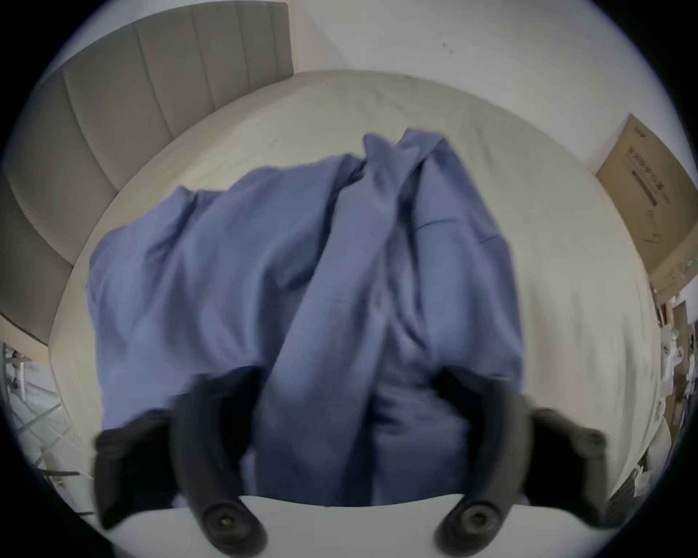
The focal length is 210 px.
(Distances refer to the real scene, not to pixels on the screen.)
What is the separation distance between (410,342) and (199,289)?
157mm

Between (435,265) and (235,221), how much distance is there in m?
0.15

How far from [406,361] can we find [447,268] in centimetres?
6.7

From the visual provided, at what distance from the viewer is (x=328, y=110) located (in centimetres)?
22.4

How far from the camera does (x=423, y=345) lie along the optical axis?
4.89 inches

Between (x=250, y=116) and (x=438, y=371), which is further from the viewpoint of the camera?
(x=250, y=116)

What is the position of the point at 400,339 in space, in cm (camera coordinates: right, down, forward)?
(3.2, 3.8, 12.5)

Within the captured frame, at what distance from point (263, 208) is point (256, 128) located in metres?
0.16

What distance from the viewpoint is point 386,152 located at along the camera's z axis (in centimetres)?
15.8

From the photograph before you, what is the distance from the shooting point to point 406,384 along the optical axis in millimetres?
116

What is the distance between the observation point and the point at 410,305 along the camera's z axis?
13.0 cm

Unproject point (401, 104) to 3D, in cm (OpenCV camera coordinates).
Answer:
(8.6, -28.9, 25.1)

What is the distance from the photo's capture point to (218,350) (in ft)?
0.39

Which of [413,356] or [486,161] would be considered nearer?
[413,356]

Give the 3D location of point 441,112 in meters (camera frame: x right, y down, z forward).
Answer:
(0.155, -0.282, 0.249)

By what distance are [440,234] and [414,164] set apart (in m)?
0.07

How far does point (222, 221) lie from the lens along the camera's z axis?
0.461 feet

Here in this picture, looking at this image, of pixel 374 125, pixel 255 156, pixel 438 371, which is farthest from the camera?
pixel 374 125

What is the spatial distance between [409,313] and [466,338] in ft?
0.14

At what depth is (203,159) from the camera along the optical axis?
6.94 inches

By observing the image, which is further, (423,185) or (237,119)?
(237,119)

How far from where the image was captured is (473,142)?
0.20 metres

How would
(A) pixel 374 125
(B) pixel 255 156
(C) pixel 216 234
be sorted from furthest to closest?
(A) pixel 374 125 > (B) pixel 255 156 > (C) pixel 216 234
